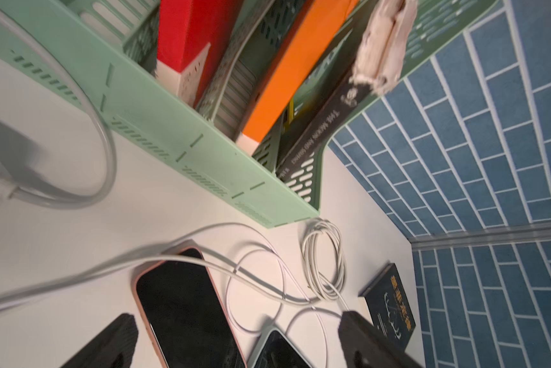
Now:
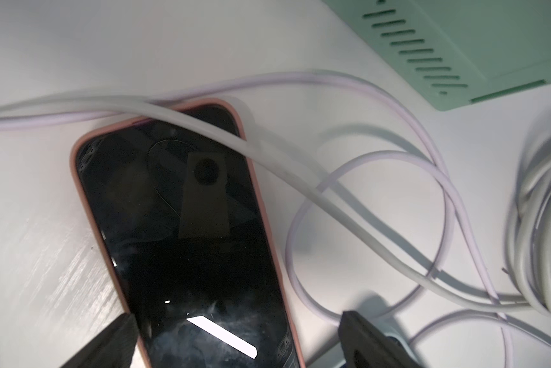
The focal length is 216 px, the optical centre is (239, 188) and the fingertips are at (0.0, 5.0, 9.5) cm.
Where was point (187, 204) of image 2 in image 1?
[182, 292]
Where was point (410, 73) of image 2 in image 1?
[254, 218]
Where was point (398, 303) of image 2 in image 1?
[275, 316]
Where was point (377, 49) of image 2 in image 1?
[240, 211]
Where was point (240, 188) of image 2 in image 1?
[204, 280]
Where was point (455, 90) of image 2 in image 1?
[268, 223]
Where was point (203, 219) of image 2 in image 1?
[191, 300]
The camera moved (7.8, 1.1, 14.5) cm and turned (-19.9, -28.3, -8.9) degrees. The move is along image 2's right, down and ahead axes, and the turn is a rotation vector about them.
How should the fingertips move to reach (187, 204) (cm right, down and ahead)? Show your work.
Match in image 1: (182, 292)
Lens distortion: small
Corrected for the turn = (182, 292) rotated by (19.9, 28.3, 8.9) degrees = (283, 207)
Disparity in x = 283 − 187 = 96 px
Pixels from centre = 283 − 239 = 44 px
Depth = (focal length × move right − pixels from centre × move ahead) ÷ disparity = (216 × 7.8 − 44 × 14.5) ÷ 96 = (1684.8 − 638) ÷ 96 = 1046.8 ÷ 96 = 10.9 cm
Right of the camera = (x − centre x) × depth ÷ focal length = (187 − 239) × 10.9 ÷ 216 = -2.6 cm
Down from the camera = (y − centre y) × depth ÷ focal length = (204 − 188) × 10.9 ÷ 216 = 0.8 cm
From the fingertips = (right, down, depth) − fingertips = (-2.6, 0.8, 10.9) − (0.0, 5.0, 9.5) = (-2.6, -4.2, 1.4) cm
Between the fingers? no
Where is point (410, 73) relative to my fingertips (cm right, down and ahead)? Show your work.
Match in image 1: (254, 218)
Lens distortion: small, but non-square pixels can throw off triangulation
Estimated depth ≈ 10.8 cm
Right of the camera ≈ 8.6 cm
Down from the camera ≈ -5.4 cm
From the fingertips = (right, down, depth) − fingertips = (8.6, -5.4, 10.8) − (0.0, 5.0, 9.5) = (8.6, -10.4, 1.3) cm
Between the fingers? no
